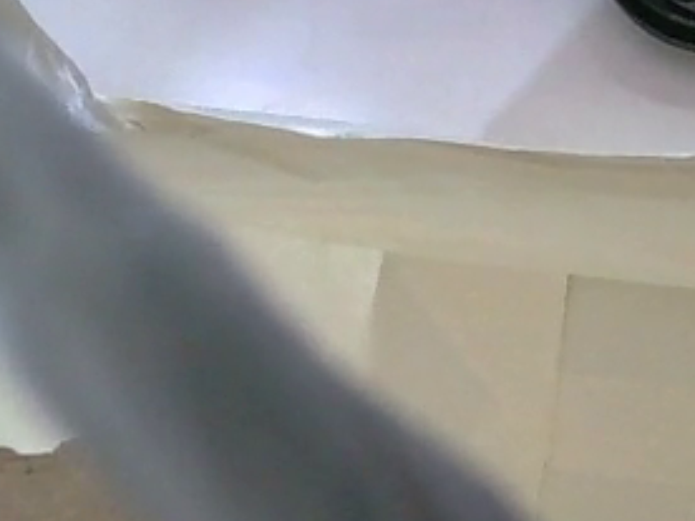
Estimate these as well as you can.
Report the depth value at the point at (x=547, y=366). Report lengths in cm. 31.1 centimetres
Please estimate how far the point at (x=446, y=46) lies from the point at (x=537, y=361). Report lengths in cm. 12.4 centimetres
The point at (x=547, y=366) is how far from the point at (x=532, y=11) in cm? 12.9 centimetres
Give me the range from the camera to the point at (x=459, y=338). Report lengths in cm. 32.3 centimetres
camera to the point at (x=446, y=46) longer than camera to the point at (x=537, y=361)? yes
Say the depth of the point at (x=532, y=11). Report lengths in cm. 35.5 centimetres
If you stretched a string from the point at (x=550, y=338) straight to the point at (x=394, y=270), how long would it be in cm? 5.9 centimetres
